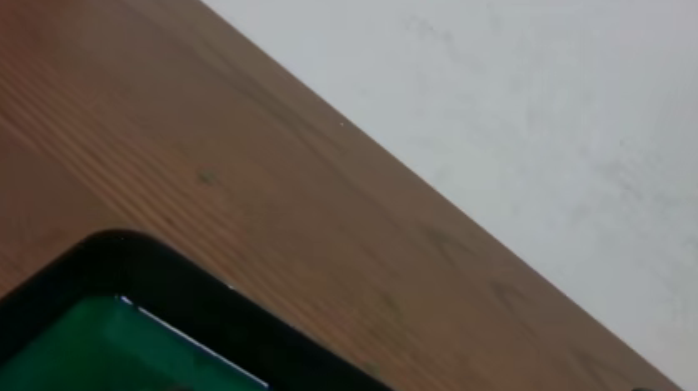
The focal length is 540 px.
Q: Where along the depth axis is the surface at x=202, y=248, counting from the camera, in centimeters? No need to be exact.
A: 36 centimeters
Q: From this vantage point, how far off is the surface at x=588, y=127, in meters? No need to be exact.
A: 0.54 meters
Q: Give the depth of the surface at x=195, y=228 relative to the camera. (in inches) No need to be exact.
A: 14 inches
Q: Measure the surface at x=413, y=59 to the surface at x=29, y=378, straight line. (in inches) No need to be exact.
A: 18 inches
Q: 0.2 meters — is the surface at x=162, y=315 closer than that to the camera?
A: No
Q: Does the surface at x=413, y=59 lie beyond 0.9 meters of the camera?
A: No
